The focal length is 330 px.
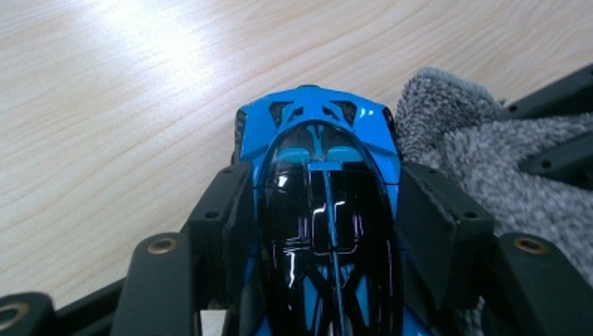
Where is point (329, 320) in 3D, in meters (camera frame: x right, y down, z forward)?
(0.007, 0.035, 0.074)

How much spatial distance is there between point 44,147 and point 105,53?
72 millimetres

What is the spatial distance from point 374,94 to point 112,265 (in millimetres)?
149

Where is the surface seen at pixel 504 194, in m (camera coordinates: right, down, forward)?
(0.071, 0.009, 0.110)

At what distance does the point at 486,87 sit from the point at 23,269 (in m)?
0.240

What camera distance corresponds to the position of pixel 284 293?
7.7cm

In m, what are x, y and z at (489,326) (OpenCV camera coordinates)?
(0.038, 0.031, 0.064)

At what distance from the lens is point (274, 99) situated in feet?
0.453

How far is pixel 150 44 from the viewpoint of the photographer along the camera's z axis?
0.199m

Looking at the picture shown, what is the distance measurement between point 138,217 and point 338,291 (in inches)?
3.75

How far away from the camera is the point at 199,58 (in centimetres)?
19.2

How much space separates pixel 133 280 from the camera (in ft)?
0.187

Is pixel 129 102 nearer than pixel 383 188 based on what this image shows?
No

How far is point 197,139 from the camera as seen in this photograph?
0.158 m

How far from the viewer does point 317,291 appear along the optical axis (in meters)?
0.076

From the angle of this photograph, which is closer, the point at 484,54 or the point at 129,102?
the point at 129,102

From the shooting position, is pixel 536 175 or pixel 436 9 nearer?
pixel 536 175

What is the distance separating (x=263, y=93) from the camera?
0.178 metres

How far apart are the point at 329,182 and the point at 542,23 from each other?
0.801 feet

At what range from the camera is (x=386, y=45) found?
0.207m

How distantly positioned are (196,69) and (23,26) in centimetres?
12.1

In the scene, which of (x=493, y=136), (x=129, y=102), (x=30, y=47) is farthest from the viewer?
(x=30, y=47)

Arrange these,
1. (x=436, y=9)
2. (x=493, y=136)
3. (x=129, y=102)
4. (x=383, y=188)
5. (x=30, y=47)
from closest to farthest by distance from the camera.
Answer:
1. (x=383, y=188)
2. (x=493, y=136)
3. (x=129, y=102)
4. (x=30, y=47)
5. (x=436, y=9)
